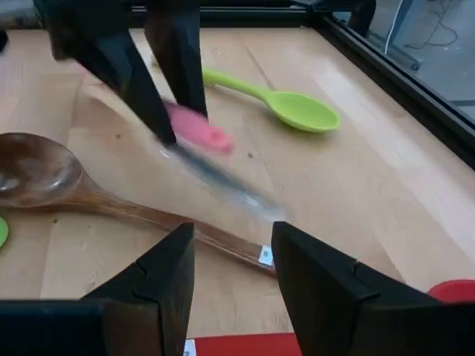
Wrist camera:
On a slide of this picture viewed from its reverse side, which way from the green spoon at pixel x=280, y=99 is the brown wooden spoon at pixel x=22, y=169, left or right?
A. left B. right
B
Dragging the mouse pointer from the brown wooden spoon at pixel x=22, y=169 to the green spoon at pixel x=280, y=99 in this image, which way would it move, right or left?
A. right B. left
A
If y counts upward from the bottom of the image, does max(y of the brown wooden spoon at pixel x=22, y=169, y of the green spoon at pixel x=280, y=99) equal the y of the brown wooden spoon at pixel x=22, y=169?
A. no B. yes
A
